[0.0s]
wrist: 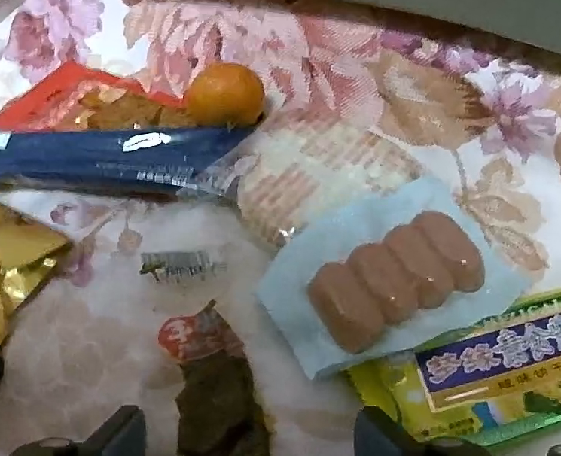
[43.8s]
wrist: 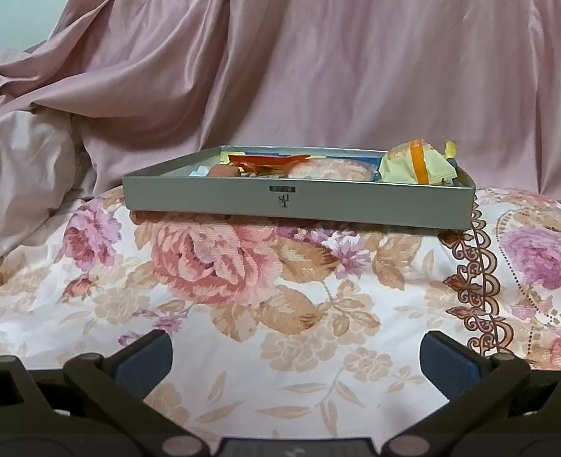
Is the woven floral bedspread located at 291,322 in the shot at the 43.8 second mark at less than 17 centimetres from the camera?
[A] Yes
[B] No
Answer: B
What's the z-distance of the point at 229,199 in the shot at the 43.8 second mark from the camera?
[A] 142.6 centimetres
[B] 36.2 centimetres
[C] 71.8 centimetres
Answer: B
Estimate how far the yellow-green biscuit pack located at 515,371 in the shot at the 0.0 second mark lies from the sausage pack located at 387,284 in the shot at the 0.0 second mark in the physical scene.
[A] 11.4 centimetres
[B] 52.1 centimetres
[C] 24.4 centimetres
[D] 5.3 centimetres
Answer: D
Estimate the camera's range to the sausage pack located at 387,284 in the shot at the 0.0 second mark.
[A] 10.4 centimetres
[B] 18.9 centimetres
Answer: B
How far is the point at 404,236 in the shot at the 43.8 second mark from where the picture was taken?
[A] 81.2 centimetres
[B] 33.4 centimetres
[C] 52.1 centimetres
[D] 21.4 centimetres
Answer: B
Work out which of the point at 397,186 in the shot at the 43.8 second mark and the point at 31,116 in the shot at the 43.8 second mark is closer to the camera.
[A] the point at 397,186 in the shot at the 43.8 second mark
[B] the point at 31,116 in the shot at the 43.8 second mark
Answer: A
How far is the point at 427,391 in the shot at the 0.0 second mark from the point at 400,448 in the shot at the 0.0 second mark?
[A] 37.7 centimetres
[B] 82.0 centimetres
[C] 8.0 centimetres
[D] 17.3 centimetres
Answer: C
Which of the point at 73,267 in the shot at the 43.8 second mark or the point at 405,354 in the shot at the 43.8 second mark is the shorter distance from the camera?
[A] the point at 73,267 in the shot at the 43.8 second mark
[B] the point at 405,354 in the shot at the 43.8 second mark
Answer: B
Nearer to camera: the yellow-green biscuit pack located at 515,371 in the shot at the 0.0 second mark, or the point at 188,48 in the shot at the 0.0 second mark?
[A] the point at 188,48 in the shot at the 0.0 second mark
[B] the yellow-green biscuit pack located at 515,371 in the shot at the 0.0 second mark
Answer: B
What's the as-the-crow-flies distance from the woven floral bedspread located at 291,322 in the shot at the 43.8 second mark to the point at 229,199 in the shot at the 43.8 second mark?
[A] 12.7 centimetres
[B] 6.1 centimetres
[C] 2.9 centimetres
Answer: A
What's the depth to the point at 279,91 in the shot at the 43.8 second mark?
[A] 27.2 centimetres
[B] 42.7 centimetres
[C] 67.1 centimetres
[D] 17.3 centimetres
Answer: C
